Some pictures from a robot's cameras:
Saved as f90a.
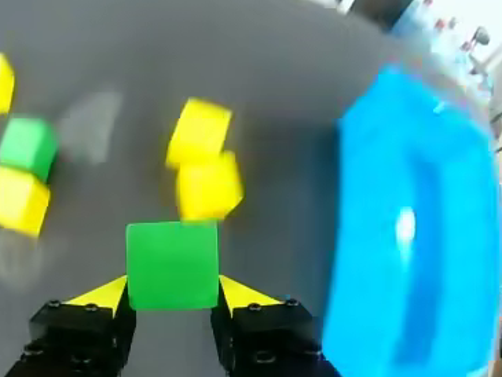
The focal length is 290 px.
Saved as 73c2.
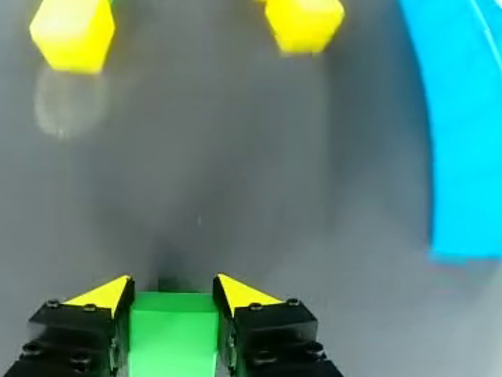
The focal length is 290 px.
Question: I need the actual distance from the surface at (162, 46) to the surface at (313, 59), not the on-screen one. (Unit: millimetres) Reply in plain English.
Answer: About 86 millimeters.

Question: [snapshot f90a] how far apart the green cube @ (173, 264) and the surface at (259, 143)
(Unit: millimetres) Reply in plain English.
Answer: Looks like 132 millimeters.

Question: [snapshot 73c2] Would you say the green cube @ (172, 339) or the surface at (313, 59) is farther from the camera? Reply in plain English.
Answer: The surface at (313, 59), I'd say.

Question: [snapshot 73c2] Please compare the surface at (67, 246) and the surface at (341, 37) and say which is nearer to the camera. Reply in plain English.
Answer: The surface at (67, 246) is the nearer one.

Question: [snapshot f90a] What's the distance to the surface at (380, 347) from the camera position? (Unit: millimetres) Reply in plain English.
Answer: It's about 133 millimeters away.

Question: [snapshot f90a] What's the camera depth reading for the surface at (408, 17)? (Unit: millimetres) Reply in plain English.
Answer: It's about 1284 millimeters away.

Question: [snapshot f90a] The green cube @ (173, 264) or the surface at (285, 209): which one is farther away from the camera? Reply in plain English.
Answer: Farther: the surface at (285, 209)

